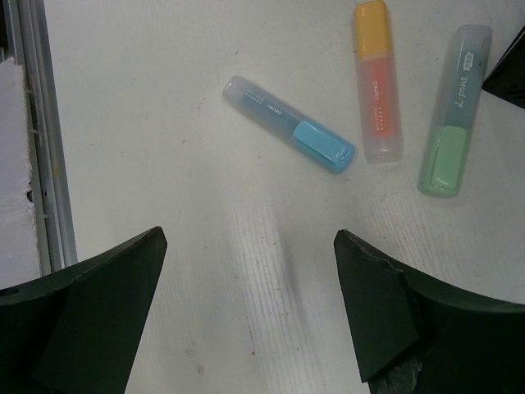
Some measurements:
compared to the orange highlighter near (376, 82), the blue highlighter near (291, 123) is more to the left in this shot.
For the green highlighter near (451, 115) to line up with the gripper, a person would need to move it in this view to the left.
